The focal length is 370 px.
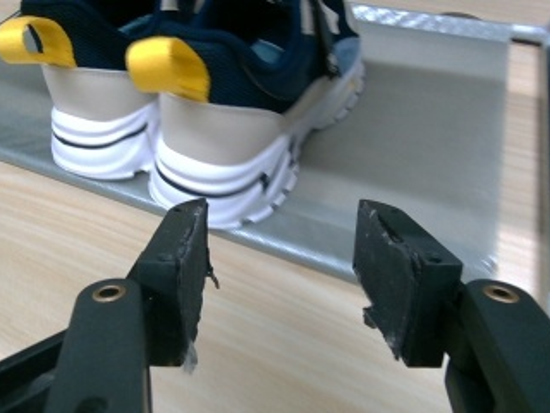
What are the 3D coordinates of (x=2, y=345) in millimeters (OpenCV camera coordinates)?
(-140, 71, 182)

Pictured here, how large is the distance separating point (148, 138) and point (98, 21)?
2.72 inches

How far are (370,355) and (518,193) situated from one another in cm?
13.7

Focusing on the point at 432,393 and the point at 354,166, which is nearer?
the point at 432,393

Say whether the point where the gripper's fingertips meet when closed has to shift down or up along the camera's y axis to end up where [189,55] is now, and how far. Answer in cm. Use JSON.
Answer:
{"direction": "up", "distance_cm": 6.2}

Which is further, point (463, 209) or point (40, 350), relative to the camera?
point (463, 209)

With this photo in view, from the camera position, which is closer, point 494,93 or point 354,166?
point 354,166

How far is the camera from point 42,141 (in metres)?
0.256

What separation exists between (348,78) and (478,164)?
0.329 feet

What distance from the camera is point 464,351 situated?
0.070m

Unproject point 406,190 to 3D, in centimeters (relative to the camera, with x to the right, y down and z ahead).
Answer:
(7.9, -1.0, 23.2)

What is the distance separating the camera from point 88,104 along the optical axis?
0.204m

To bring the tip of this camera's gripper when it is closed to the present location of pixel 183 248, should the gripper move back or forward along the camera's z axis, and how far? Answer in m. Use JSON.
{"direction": "back", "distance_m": 0.036}

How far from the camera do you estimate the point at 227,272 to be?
0.670 feet

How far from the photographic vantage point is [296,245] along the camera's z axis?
0.207 m

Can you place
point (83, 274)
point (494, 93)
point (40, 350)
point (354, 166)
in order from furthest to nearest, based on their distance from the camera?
point (494, 93) → point (354, 166) → point (83, 274) → point (40, 350)

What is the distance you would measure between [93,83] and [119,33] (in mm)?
30

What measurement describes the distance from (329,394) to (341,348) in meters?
0.022

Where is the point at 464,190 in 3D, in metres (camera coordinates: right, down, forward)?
(0.114, -0.010, 0.232)

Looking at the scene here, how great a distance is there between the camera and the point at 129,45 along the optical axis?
199mm

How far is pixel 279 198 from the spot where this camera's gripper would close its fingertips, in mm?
112

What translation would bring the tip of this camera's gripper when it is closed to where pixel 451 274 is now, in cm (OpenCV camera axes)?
(3.2, 0.7, -3.9)

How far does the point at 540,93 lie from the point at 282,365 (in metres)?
0.268

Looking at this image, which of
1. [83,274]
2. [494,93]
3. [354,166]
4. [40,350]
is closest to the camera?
[40,350]

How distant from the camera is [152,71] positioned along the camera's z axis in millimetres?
130

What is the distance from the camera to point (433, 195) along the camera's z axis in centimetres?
23.0

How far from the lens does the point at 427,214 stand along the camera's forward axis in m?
0.221
